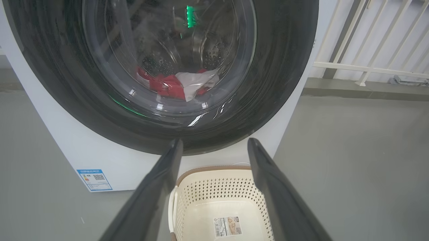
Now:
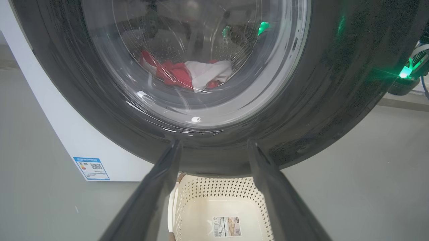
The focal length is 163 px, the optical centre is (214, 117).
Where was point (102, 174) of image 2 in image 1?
[104, 185]
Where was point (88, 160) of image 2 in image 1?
[91, 172]
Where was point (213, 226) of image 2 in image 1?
[214, 227]
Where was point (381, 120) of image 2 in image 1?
[374, 113]
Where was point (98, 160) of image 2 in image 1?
[100, 171]
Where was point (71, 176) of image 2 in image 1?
[75, 188]
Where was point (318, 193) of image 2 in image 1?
[315, 188]
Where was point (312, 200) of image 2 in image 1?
[310, 195]
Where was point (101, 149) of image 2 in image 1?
[103, 160]
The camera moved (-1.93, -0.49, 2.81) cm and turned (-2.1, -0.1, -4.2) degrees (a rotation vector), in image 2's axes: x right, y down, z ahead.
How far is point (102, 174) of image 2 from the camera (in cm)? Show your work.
In image 1: (104, 185)
Lens distortion: small
Without the rotation = (104, 185) rotated by (2.1, 0.1, 4.2) degrees = (101, 170)
Parallax in y = 170 - 174 = -4 px, too small to triangulate
Estimated depth ~ 49.3 cm
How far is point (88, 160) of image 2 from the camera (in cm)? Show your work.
In image 1: (91, 172)
Lens distortion: small
Without the rotation = (91, 172) rotated by (2.1, 0.1, 4.2) degrees = (89, 156)
Parallax in y = 156 - 160 = -4 px, too small to triangulate
Estimated depth ~ 44.5 cm
